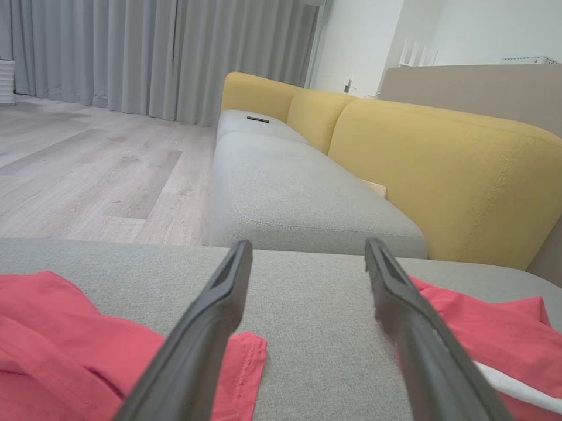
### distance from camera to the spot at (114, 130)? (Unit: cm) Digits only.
248.4

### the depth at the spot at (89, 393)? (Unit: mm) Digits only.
155

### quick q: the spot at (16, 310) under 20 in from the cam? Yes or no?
yes

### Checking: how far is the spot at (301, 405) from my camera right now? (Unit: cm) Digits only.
21.6

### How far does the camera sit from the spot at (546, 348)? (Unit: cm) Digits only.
25.8

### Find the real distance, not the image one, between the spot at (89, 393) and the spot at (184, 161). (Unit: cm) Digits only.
206.3

